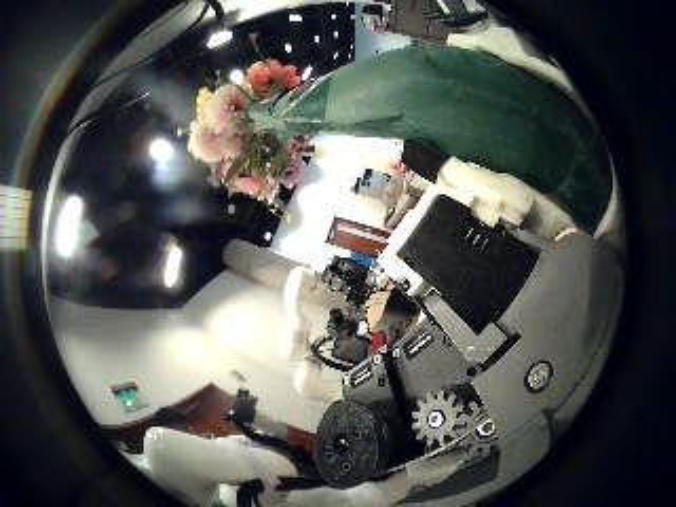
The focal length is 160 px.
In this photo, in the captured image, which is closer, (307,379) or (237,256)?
(307,379)

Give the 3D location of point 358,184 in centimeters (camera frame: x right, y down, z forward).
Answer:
(73.3, -194.5, 454.7)

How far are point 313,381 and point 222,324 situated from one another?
2296 mm

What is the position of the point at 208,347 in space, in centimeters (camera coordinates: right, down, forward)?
(-163.7, 127.6, 151.5)

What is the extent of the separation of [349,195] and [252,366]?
4.764m

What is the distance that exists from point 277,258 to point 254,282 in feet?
2.364

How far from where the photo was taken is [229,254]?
9.314ft

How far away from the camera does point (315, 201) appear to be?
4.768m

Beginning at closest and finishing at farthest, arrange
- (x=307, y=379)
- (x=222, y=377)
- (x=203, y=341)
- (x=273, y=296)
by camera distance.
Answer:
(x=307, y=379) < (x=222, y=377) < (x=203, y=341) < (x=273, y=296)

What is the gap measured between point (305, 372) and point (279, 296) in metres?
2.518

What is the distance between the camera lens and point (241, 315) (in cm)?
218.1

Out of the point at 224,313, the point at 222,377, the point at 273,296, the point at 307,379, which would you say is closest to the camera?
the point at 307,379

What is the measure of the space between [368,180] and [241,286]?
420.2 centimetres

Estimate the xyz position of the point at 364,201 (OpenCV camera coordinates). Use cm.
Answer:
(95.3, -148.7, 477.4)

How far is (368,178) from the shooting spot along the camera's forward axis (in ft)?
14.369

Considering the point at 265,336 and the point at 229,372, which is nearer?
the point at 229,372

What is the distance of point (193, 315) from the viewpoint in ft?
6.036

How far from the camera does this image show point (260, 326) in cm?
211.8

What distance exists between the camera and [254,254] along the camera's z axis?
279.6cm

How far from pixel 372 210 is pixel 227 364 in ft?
16.018

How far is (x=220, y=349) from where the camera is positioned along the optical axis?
158.1cm

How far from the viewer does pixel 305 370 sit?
1.468ft

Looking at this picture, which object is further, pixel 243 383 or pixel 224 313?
pixel 224 313
